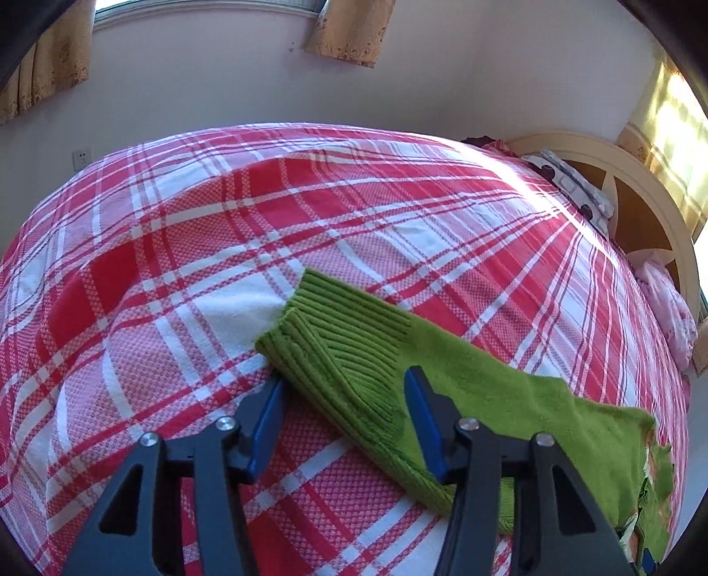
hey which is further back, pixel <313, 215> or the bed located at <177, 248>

Pixel <313, 215>.

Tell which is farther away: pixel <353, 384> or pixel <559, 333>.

Pixel <559, 333>.

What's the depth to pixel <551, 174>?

89.4 cm.

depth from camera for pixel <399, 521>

8.6 cm.

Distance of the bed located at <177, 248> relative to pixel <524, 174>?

100.0 cm.

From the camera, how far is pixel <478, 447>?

6.2 cm.

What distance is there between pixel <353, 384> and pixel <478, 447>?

5.7 cm.

